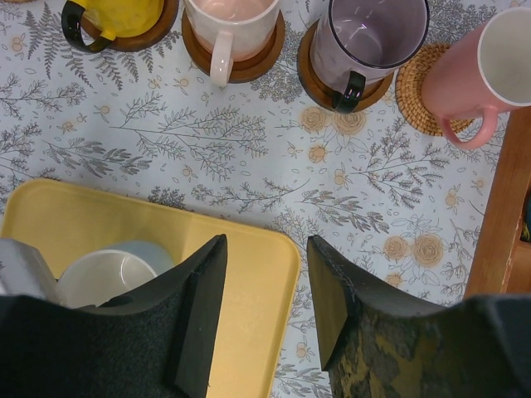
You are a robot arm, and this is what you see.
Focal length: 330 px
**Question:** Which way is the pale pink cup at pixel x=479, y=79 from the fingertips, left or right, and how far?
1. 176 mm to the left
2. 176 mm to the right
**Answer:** 2

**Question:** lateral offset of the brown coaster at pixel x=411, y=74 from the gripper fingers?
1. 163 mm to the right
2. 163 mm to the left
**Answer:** 1

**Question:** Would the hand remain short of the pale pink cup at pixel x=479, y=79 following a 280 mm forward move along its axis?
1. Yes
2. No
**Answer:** 2

